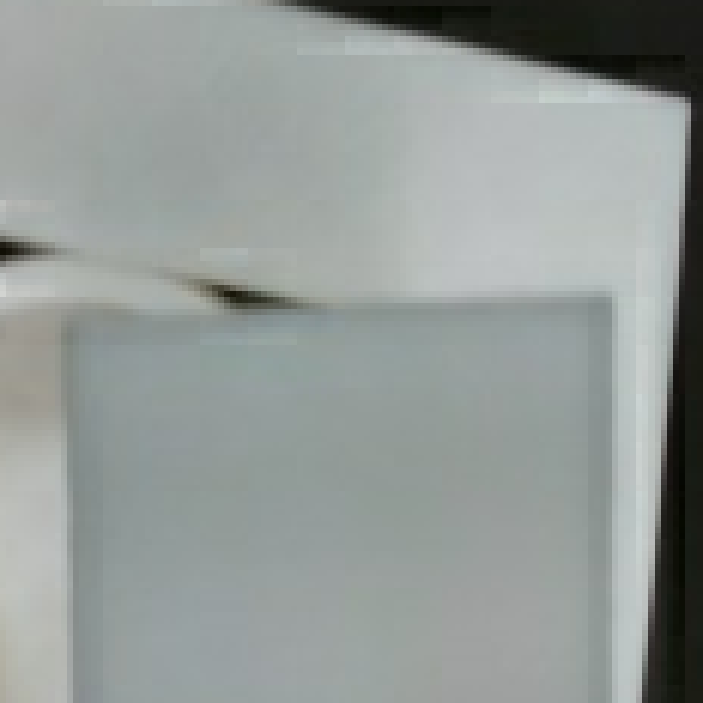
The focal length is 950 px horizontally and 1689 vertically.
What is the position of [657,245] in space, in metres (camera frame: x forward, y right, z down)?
(0.131, 0.040, -0.008)

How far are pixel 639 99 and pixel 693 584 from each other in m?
0.059

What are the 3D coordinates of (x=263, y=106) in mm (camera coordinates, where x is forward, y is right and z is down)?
(120, -11, -17)

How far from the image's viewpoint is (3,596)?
0.138 m

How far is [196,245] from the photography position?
0.119 m

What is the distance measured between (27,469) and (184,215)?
0.038 meters

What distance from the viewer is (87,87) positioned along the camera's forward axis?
0.115 meters

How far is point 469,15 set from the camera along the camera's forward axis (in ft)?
0.506

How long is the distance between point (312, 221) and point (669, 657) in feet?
0.274

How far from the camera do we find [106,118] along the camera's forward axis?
0.381ft

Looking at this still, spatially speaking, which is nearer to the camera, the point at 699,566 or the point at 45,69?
the point at 45,69

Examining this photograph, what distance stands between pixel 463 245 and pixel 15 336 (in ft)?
0.206

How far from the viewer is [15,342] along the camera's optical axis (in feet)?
0.436

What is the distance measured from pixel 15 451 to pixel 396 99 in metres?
0.062

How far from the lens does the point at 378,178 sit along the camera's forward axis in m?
0.123

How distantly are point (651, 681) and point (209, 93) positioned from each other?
0.319 feet

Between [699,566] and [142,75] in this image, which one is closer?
[142,75]

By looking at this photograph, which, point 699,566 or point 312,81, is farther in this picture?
point 699,566

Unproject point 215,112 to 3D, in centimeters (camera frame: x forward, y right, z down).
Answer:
(11.8, -1.7, -1.7)

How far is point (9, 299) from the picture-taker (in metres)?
0.116

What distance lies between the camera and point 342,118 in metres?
0.122
